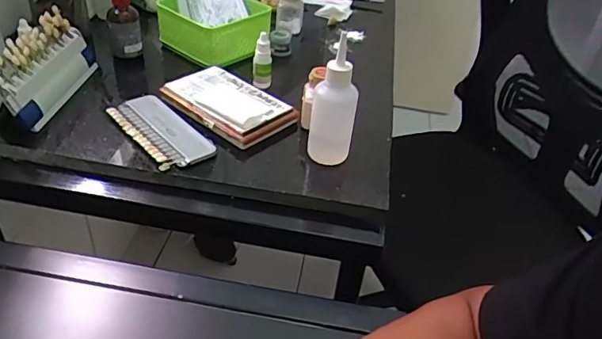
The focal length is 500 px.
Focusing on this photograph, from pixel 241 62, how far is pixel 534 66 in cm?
70.2

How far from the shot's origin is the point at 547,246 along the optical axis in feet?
3.402

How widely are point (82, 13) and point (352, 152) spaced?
51.0 cm

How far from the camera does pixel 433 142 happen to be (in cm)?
124.1

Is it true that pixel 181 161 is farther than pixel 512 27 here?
No

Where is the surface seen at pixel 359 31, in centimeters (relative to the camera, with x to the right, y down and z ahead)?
(10.4, -24.7, 89.2)

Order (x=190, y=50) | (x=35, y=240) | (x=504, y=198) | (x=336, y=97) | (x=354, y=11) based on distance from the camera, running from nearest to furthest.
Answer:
(x=336, y=97)
(x=190, y=50)
(x=35, y=240)
(x=354, y=11)
(x=504, y=198)

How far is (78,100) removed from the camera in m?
0.630

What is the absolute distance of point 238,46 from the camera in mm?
744

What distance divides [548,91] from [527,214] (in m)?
0.274

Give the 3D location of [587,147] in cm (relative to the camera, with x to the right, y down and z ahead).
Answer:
(57.7, -4.4, 100.7)

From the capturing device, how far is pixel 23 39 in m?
0.571

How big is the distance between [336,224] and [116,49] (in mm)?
417

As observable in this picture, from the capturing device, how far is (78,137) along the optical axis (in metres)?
0.572

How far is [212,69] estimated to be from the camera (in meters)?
0.670

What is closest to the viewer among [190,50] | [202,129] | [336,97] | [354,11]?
[336,97]

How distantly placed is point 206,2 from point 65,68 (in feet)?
0.860

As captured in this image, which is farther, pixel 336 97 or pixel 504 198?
pixel 504 198

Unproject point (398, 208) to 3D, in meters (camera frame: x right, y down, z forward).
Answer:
(0.206, 0.083, 1.061)

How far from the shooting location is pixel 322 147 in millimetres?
553

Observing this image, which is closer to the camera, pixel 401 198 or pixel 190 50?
pixel 190 50

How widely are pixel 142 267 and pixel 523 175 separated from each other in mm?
923

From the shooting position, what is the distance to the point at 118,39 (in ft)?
2.279
